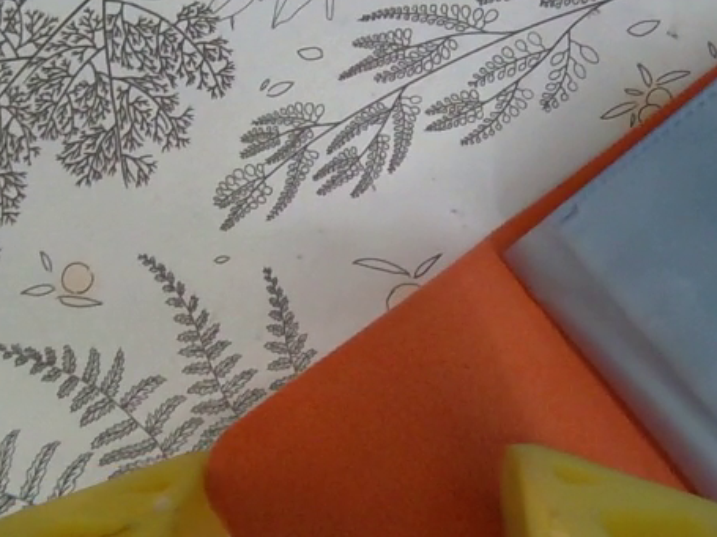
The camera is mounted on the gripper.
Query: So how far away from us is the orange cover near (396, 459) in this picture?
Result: around 9.8 cm
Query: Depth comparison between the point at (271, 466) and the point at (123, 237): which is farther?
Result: the point at (123, 237)
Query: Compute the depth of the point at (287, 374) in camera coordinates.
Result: around 13.1 cm
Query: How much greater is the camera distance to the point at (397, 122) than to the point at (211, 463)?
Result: around 4.2 cm
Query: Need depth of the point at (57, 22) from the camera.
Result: around 14.1 cm
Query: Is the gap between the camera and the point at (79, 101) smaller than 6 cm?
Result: no
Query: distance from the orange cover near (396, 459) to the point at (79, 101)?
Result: around 10.6 cm
